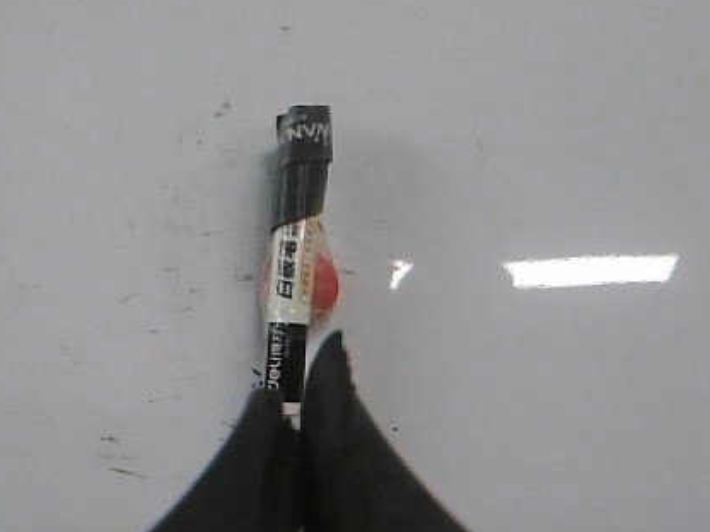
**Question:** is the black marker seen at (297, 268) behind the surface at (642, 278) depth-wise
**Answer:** no

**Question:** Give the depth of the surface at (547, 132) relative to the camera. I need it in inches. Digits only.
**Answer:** 13.1

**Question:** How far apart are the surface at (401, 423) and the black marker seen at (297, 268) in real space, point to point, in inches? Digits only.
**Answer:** 3.8

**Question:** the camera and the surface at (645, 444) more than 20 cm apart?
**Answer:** yes

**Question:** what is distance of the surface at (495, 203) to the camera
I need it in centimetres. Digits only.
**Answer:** 33.0

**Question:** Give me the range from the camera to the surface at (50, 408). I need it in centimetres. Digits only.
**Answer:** 32.0

